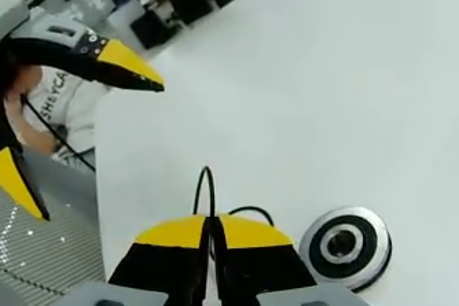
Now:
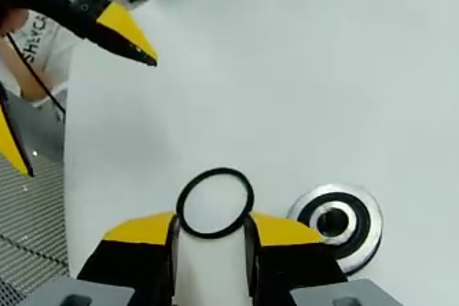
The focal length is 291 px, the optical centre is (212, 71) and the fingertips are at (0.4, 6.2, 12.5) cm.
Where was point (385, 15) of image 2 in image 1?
[386, 32]
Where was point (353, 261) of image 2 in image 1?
[360, 277]
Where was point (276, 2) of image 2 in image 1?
[285, 35]
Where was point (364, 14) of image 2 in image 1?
[367, 34]
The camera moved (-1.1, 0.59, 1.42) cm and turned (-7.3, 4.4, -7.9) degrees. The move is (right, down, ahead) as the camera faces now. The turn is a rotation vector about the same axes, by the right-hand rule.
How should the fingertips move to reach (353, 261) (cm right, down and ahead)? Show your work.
In image 1: (360, 277)
Lens distortion: noticeable, but triangulation still works here
Without the rotation = (360, 277) rotated by (7.3, -4.4, 7.9) degrees = (299, 235)
Parallax in x = 299 − 353 = -54 px
Pixels from centre = 299 − 212 = 87 px
Depth = (focal length × move right − pixels from centre × move ahead) ÷ parallax = (291 × (-1.1) − 87 × 1.42) ÷ (-54) = (-320.1 − 123.54) ÷ (-54) = -443.64 ÷ (-54) = 8.2 cm
Right of the camera ≈ 5.3 cm
Down from the camera ≈ 7.1 cm
Offset = (right, down, depth) − fingertips = (5.3, 7.1, 8.2) − (0.4, 6.2, 12.5) = (4.9, 0.9, -4.3) cm
Between the fingers? maybe
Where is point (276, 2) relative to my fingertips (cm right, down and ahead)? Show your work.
In image 1: (285, 35)
Lens distortion: too large to triangulate
Depth by eye ≈ 33.0 cm
Right of the camera ≈ 7.6 cm
Down from the camera ≈ -8.2 cm
Offset = (right, down, depth) − fingertips = (7.6, -8.2, 33.0) − (0.4, 6.2, 12.5) = (7.2, -14.4, 20.5) cm
Between the fingers? no
